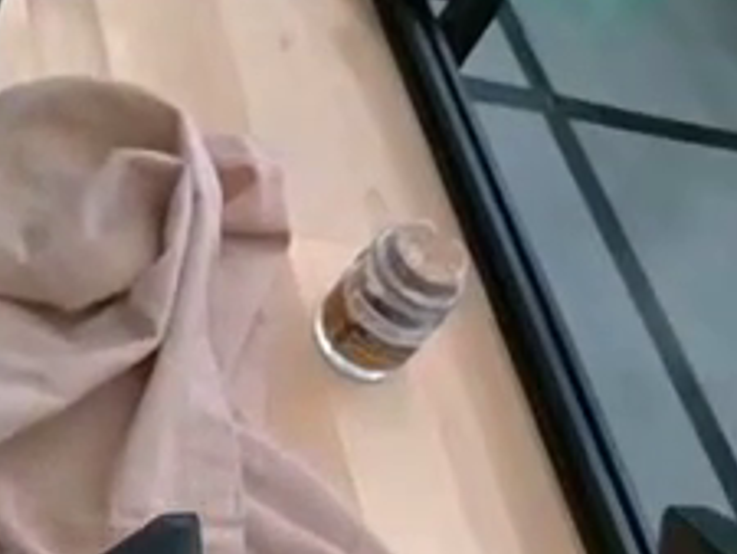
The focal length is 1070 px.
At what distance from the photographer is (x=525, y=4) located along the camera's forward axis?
266.2 centimetres

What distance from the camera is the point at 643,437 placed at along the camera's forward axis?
1.890 meters

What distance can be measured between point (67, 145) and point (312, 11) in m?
0.213

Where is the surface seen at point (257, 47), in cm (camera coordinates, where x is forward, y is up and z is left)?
(52.5, 10.9, 5.4)

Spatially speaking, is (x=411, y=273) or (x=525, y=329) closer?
(x=411, y=273)

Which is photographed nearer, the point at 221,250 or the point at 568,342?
the point at 221,250

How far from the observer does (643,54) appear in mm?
2811

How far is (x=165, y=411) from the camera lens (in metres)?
0.340

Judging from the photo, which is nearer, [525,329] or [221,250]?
[221,250]

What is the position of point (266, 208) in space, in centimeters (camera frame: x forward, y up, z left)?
(42.9, 2.7, 4.1)

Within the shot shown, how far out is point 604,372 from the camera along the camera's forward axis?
195.0cm

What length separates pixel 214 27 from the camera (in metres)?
0.518

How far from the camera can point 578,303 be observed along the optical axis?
2.036 metres

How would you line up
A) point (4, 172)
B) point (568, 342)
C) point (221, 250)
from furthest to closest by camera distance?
1. point (568, 342)
2. point (221, 250)
3. point (4, 172)

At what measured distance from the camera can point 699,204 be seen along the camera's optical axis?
2.486 metres

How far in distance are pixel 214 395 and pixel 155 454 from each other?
3.5 cm

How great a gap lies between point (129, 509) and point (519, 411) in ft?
0.634

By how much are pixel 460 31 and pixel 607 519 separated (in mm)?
310

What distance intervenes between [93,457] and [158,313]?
0.169ft

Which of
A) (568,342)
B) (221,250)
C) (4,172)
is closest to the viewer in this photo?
(4,172)

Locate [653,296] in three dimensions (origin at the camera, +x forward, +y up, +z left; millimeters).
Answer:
(2174, -44, -571)

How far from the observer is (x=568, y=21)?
2721 mm

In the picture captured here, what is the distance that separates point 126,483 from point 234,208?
0.433ft
